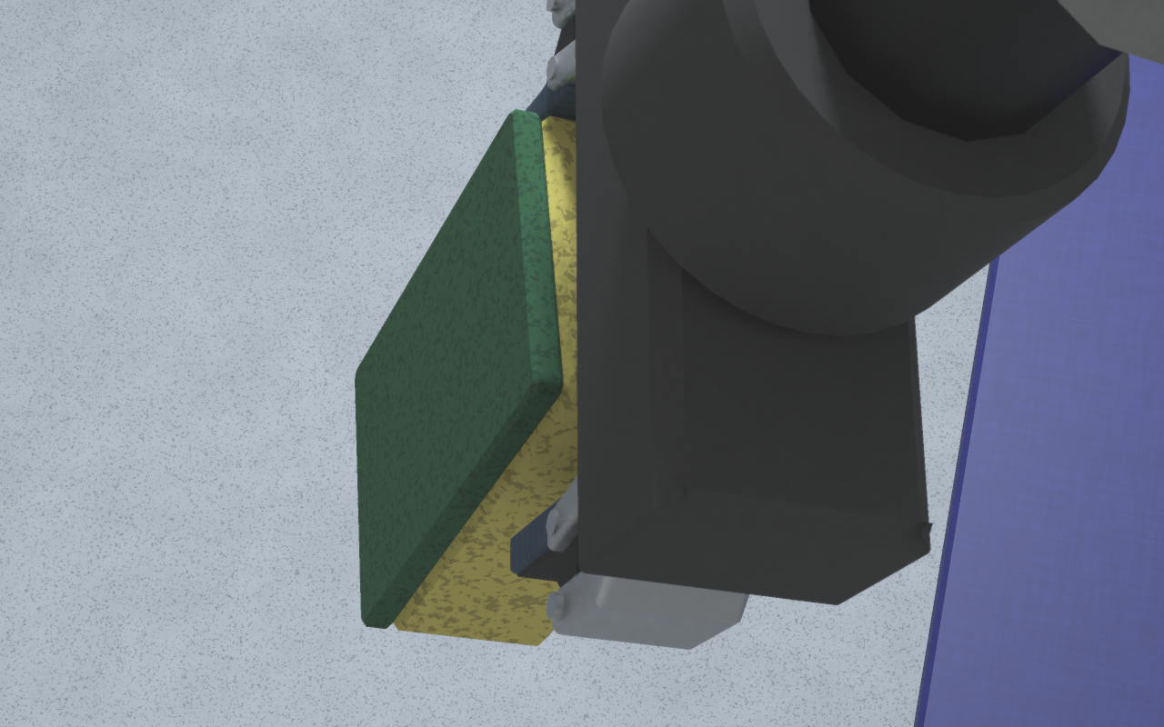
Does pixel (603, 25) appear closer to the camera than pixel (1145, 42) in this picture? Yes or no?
no
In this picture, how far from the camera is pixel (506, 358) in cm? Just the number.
42.1
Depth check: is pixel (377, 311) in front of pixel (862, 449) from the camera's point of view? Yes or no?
no
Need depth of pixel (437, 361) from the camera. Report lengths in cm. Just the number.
45.9
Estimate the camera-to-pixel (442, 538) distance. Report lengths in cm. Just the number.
44.9
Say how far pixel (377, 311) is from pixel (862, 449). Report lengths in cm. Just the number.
137.4
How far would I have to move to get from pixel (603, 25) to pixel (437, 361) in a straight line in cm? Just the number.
9.4
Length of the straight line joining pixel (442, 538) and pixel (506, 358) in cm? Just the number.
4.7
